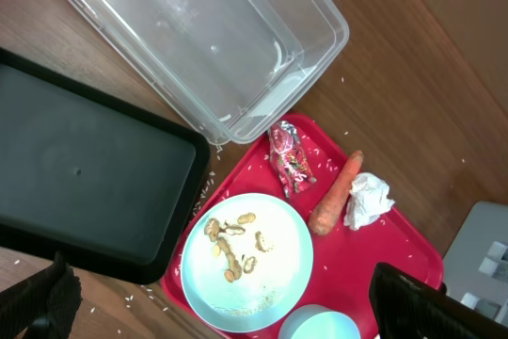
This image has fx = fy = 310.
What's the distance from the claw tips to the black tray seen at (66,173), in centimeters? It's 31.4 centimeters.
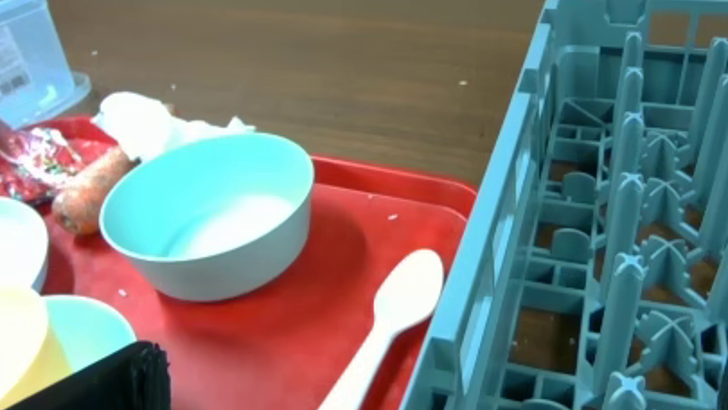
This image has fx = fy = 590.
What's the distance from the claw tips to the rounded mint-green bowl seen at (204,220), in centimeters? It's 32.4 centimeters.
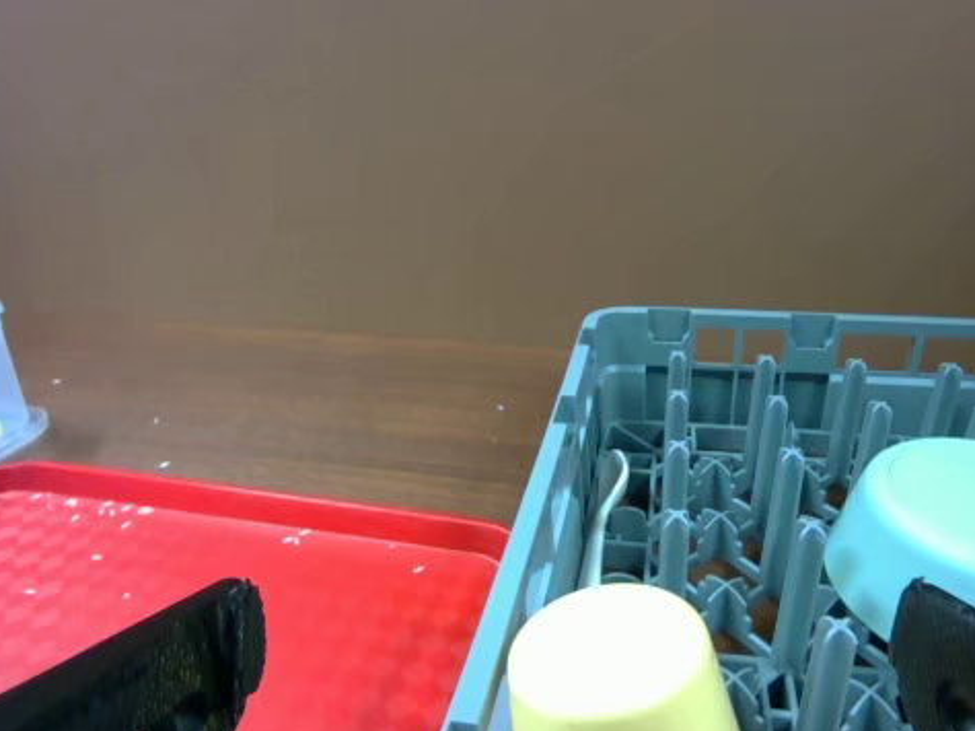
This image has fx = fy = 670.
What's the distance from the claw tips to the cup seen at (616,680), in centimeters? It's 8.6 centimeters.
